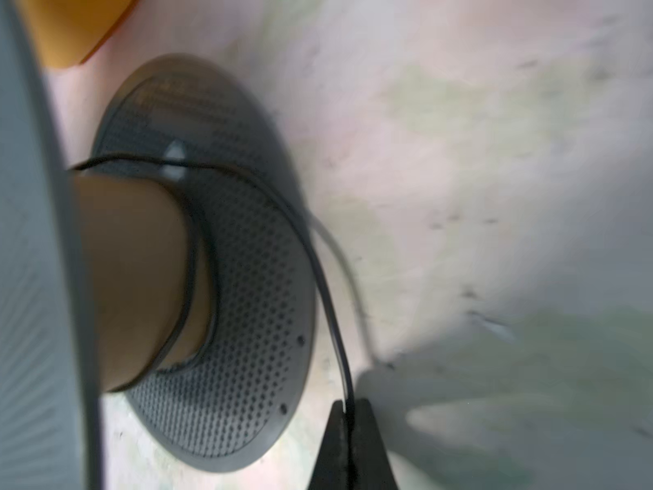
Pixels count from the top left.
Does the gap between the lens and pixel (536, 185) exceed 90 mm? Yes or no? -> no
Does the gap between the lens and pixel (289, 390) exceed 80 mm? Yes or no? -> yes
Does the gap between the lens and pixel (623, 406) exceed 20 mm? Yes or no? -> yes
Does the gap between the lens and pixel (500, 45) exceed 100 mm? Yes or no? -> no
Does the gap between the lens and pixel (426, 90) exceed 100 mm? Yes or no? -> no
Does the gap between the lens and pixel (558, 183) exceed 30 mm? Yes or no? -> yes
